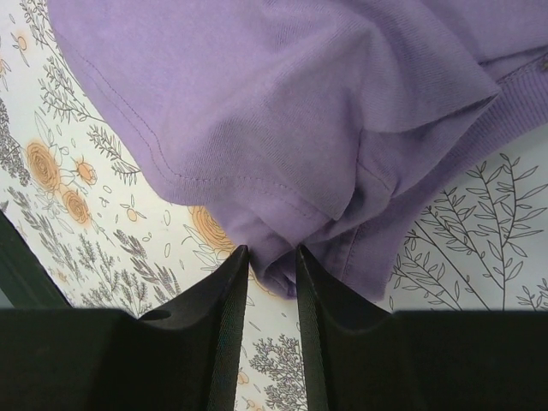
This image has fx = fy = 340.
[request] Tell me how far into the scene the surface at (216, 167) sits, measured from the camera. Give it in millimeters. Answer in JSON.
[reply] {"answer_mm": 121}
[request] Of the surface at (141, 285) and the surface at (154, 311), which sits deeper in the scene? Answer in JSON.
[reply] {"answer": "surface at (141, 285)"}
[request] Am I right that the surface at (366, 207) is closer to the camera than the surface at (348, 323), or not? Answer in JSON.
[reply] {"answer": false}
